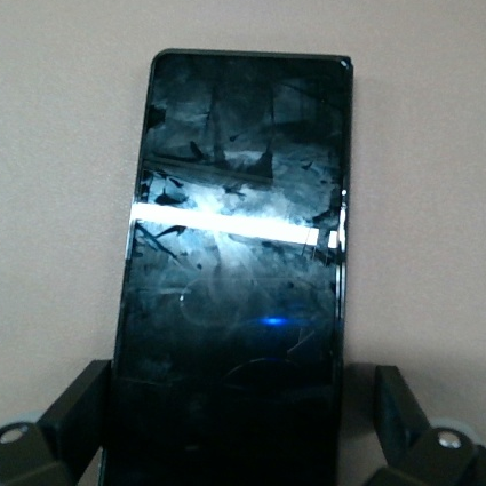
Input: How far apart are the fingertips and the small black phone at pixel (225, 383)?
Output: 26mm
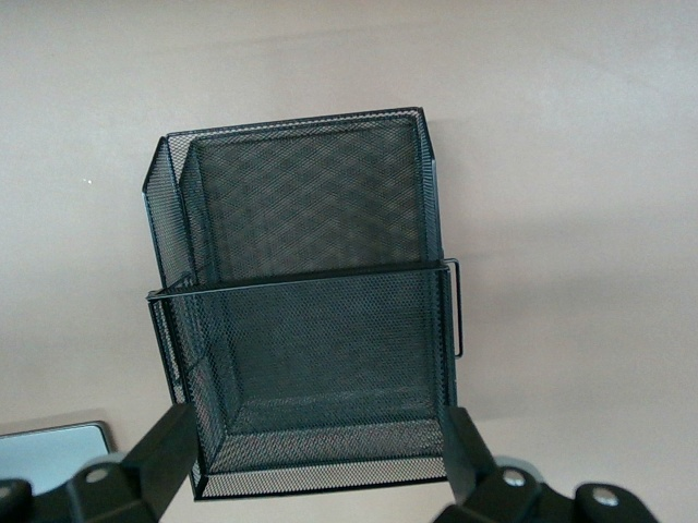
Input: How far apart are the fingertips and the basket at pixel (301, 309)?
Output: 339mm
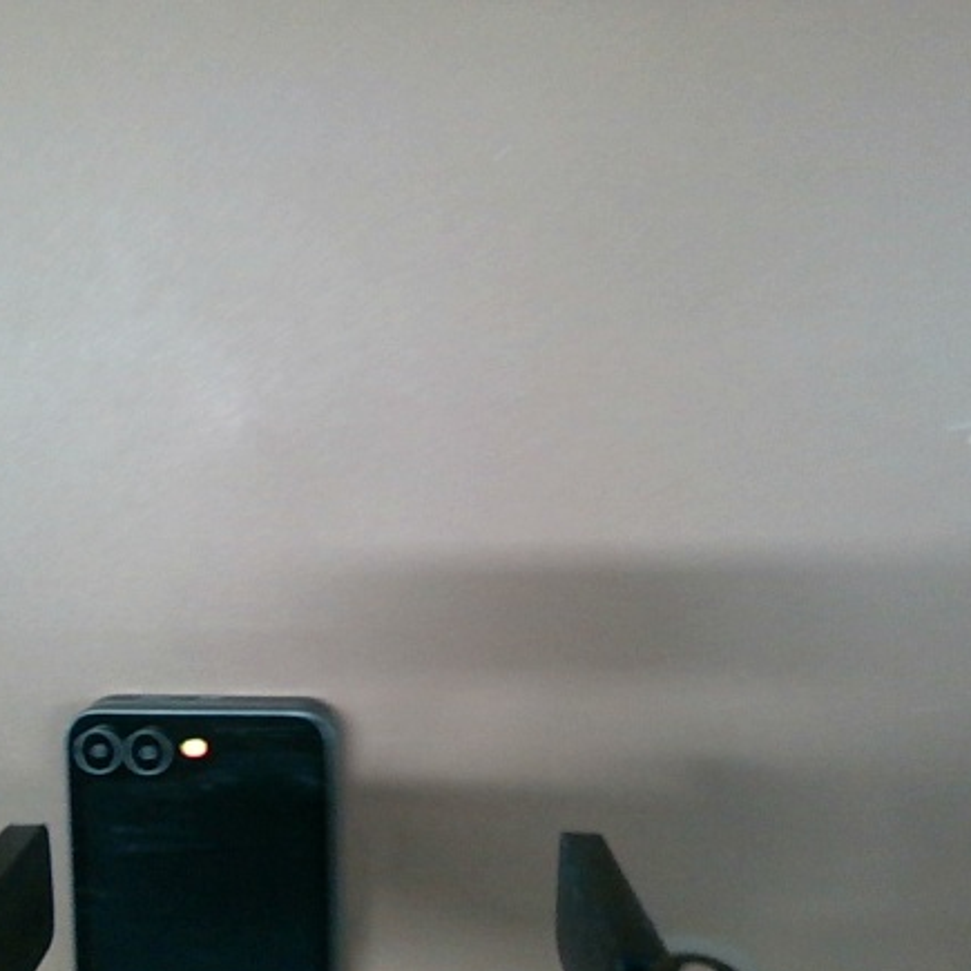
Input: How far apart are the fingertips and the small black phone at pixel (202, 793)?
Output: 69mm
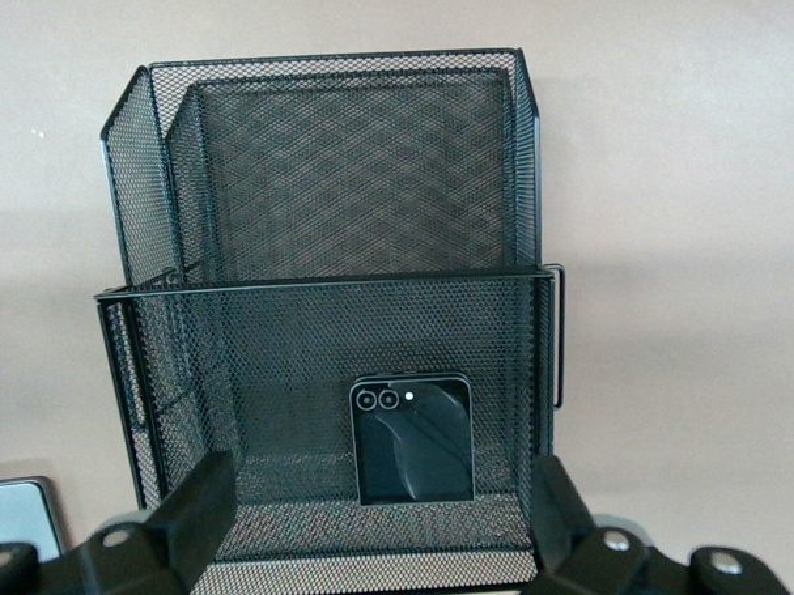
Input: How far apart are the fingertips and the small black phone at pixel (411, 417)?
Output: 137mm
